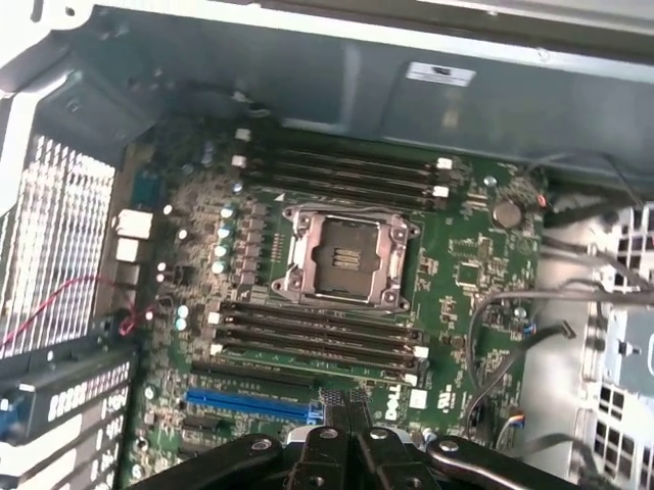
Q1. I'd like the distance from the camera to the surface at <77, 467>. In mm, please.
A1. 243 mm

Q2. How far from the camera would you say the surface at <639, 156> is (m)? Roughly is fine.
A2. 0.26 m

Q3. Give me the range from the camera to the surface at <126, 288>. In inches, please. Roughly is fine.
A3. 11 in

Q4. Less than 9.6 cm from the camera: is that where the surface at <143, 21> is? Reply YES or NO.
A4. NO

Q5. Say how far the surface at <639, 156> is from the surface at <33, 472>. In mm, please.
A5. 399 mm

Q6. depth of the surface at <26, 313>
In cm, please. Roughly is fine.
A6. 21 cm

